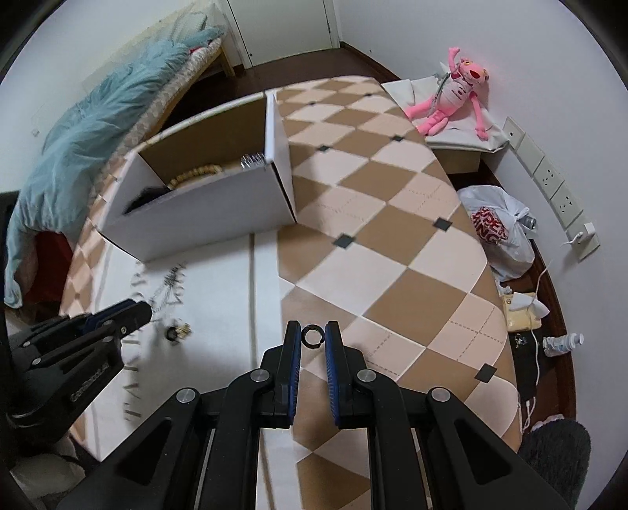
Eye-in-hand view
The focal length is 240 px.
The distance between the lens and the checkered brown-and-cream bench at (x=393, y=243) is 18 centimetres.
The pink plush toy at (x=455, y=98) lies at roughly 52 centimetres from the camera.
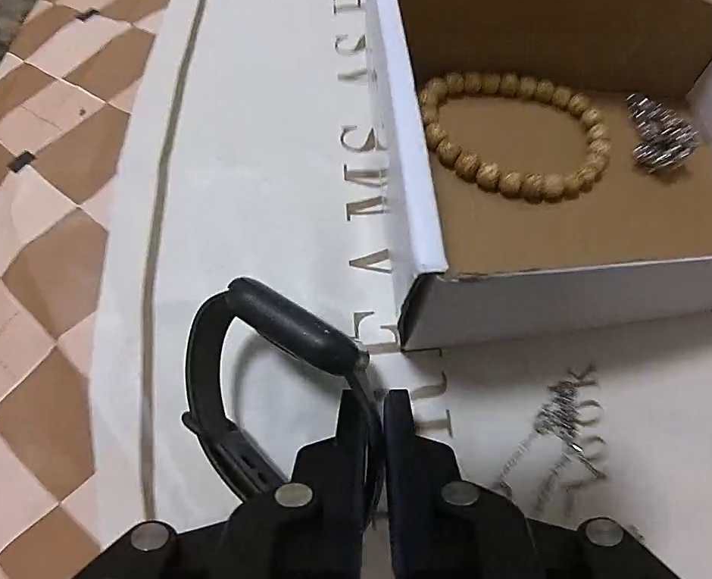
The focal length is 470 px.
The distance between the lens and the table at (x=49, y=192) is 17 centimetres.
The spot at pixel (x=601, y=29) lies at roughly 15 centimetres from the camera.
